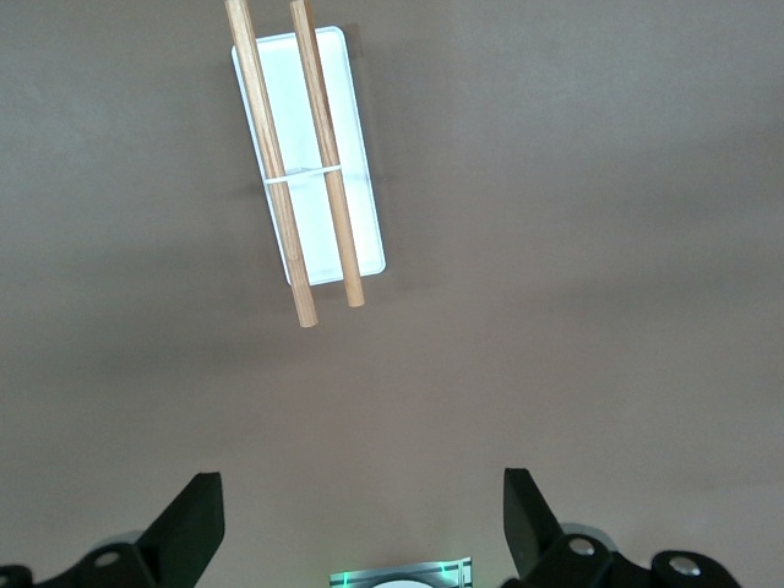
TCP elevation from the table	36.2 centimeters.
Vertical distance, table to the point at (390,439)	0.0 centimeters.
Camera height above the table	50.0 centimeters.
